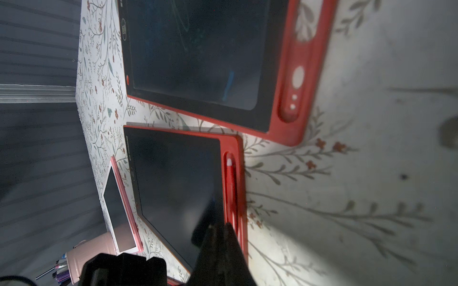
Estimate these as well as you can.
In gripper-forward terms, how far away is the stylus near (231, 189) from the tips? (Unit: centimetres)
Ignoring sideways offset, the stylus near (231, 189) is ahead of the fingertips along the tool axis by 1.7 centimetres.

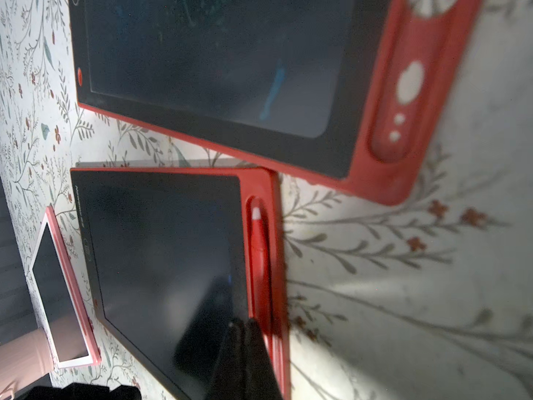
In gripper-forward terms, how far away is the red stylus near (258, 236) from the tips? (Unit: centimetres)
Ignoring sideways offset, the red stylus near (258, 236) is ahead of the fingertips along the tool axis by 1.3 centimetres.

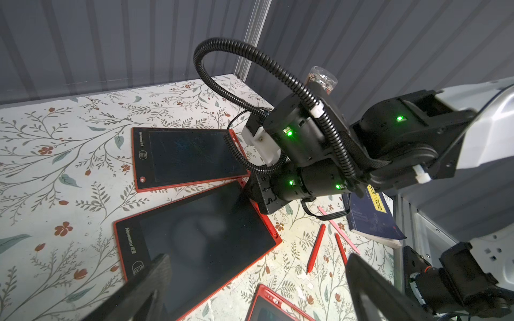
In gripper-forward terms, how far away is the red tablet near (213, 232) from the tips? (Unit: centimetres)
Ignoring sideways offset, the red tablet near (213, 232) is ahead of the fingertips along the tool axis by 14.8 centimetres.

